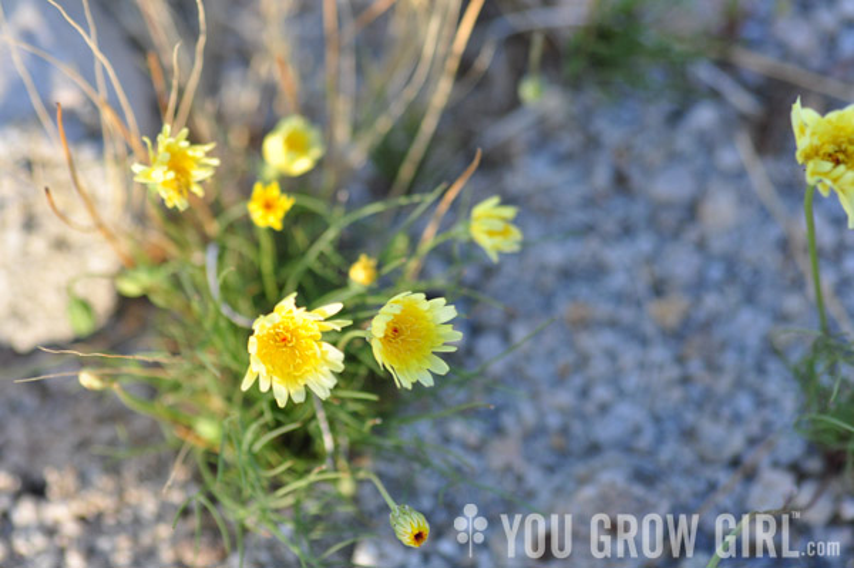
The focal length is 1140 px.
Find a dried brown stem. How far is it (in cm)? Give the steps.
Position in the image: (87, 197)
Endpoints: (57, 103), (125, 266)
Size in pixels = √((125 - 57)² + (266 - 103)²) = 177 px
Real size ≈ 6.4 cm
Depth = focal length · real size / size in pixels = 1140 · 6.4 / 177 = 41.2 cm
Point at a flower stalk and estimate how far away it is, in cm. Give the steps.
Position in the image: (814, 256)
Endpoints: (807, 187), (823, 332)
Size in pixels = √((823 - 807)² + (332 - 187)²) = 146 px
Real size ≈ 4.2 cm
Depth = focal length · real size / size in pixels = 1140 · 4.2 / 146 = 32.8 cm
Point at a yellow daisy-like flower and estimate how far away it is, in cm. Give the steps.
Position in the image: (293, 352)
Endpoints: (265, 392), (330, 303)
Size in pixels = √((330 - 265)² + (392 - 303)²) = 110 px
Real size ≈ 3.2 cm
Depth = focal length · real size / size in pixels = 1140 · 3.2 / 110 = 33.2 cm
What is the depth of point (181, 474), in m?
0.403
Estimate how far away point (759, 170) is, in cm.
45.1
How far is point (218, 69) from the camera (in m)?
0.497
